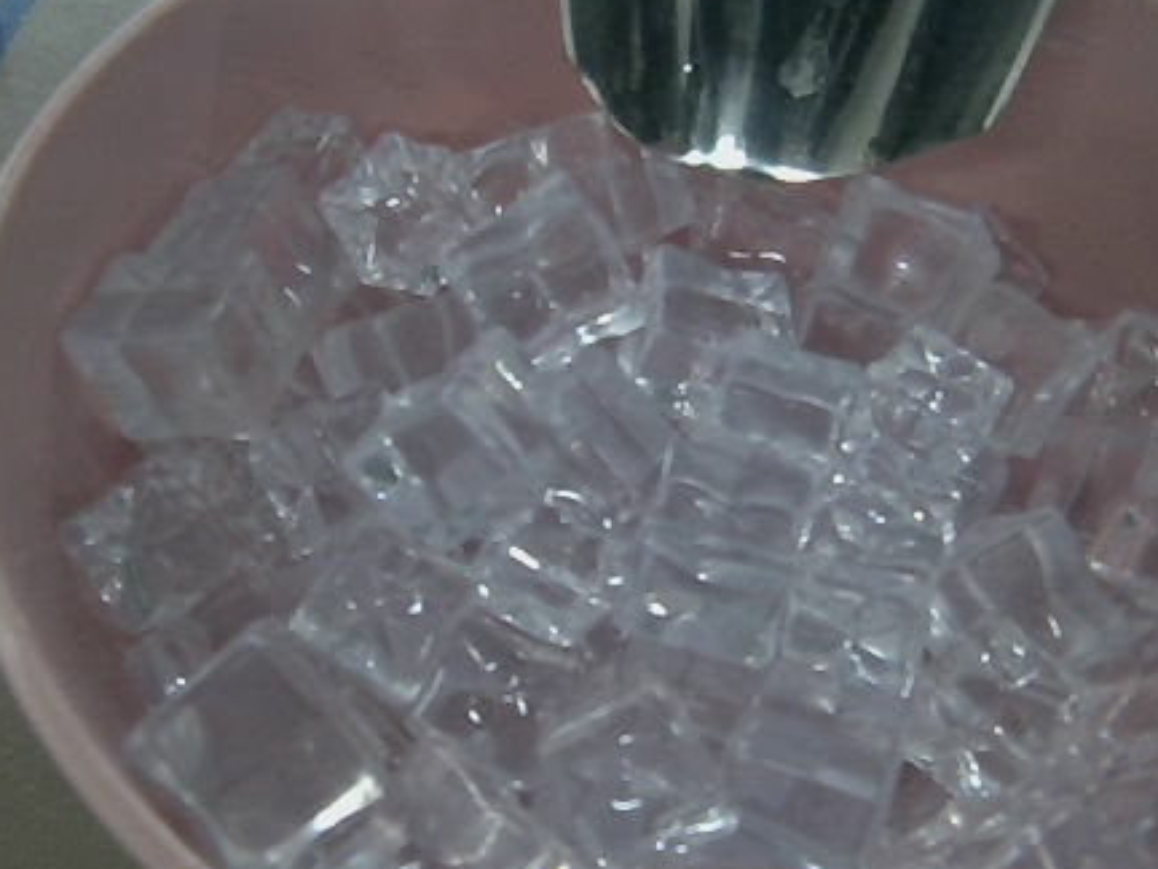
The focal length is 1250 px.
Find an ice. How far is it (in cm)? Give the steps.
Pixel: (255, 746)
Endpoints: (194, 678), (326, 832)
Span in the image = √((326 - 194)² + (832 - 678)²) = 203 px
Physical span ≈ 2.5 cm
Distance from the camera = focal length × physical span / span in the image = 1250 × 2.5 / 203 = 15.4 cm
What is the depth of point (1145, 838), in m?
0.160
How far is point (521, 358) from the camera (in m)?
0.196
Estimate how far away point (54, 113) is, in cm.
16.9
